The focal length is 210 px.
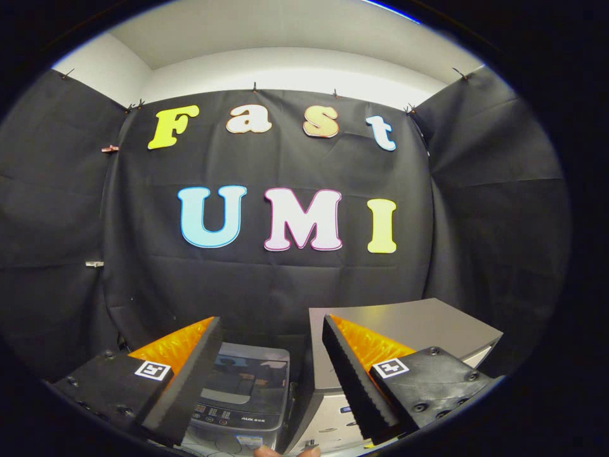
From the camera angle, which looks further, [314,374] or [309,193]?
[309,193]

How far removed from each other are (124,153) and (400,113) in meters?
1.736

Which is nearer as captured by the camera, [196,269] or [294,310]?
[196,269]

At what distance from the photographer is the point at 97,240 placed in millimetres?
650

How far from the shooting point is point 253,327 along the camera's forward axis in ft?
2.681

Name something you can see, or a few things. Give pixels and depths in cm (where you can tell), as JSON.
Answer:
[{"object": "taller grey cabinet", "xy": [413, 324], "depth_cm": 34.0}, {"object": "button panel", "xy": [230, 416]}]

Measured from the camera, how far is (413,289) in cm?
95.9

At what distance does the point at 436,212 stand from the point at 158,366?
121.2 centimetres

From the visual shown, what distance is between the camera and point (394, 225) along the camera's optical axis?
0.997 meters

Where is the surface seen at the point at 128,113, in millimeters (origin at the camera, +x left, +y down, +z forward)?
(1104, -921, 772)

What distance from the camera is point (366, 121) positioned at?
3.394 feet

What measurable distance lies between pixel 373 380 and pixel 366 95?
1.544 meters

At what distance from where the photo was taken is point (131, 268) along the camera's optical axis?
0.726 m

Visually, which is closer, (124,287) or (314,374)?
(314,374)

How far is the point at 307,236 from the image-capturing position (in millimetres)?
920

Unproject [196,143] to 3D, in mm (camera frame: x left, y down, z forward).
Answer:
(519, -498, 855)

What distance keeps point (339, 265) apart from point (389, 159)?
27.96 inches

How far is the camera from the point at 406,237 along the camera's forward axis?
0.989m
